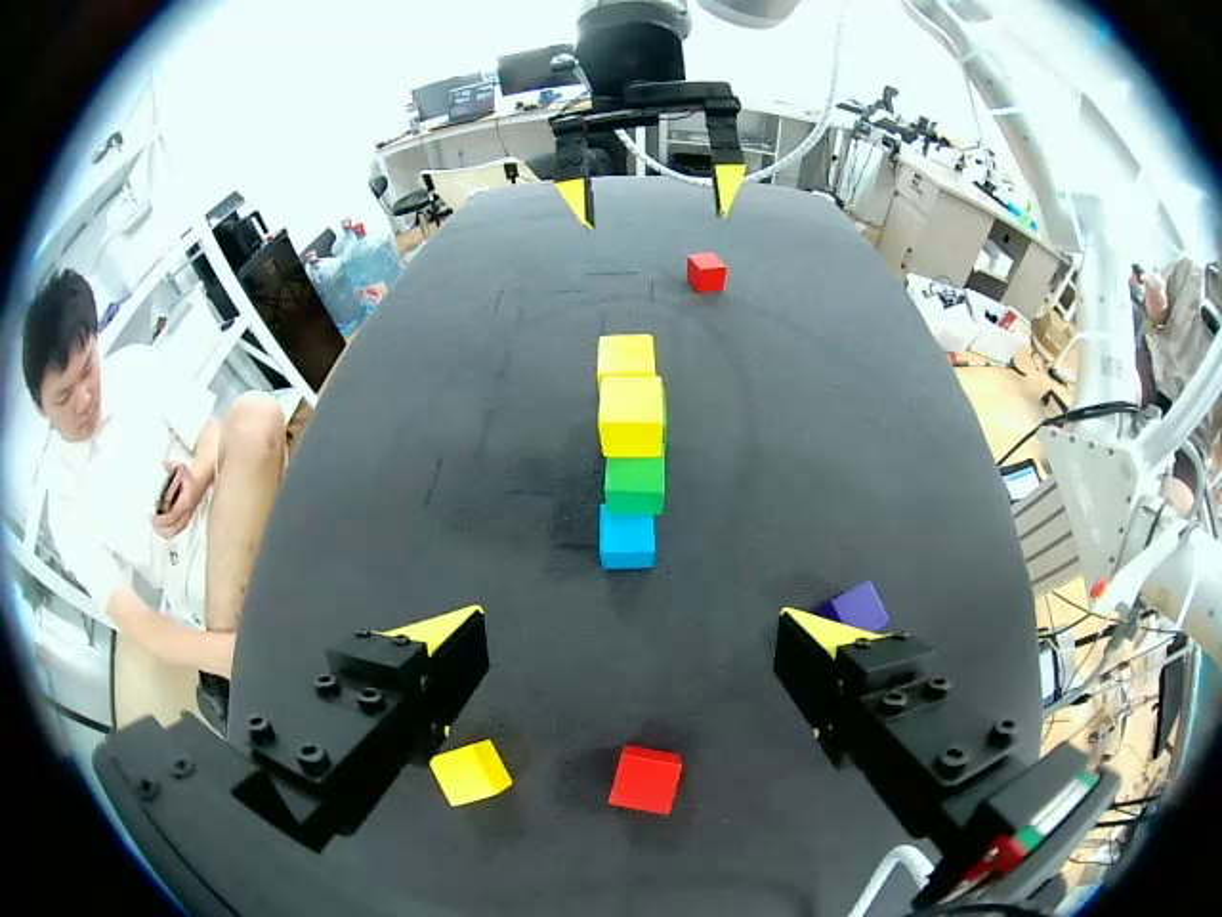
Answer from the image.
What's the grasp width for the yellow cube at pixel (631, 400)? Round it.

0.03 m.

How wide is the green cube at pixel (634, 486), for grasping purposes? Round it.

0.03 m.

